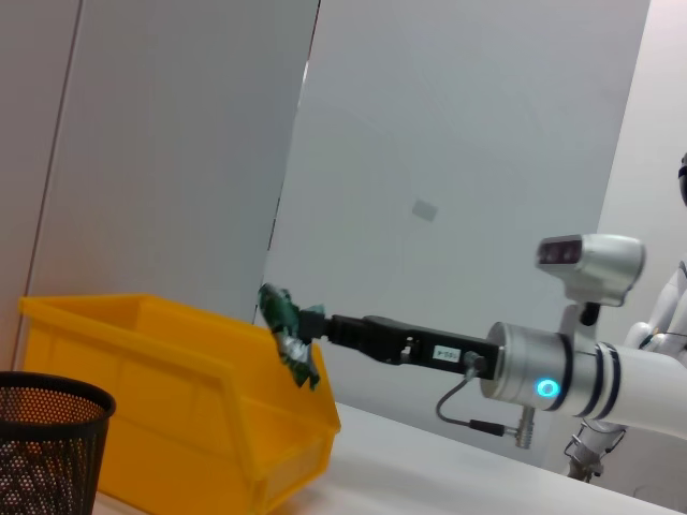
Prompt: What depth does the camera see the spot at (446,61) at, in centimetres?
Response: 82.6 centimetres.

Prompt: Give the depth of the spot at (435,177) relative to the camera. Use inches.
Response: 32.6 inches.

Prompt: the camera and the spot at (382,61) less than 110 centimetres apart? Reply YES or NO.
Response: YES.

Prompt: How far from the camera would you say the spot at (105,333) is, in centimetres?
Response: 46.0 centimetres.

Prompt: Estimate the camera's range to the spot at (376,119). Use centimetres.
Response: 85.3 centimetres.

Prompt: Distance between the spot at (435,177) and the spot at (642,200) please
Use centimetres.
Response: 171.3 centimetres.

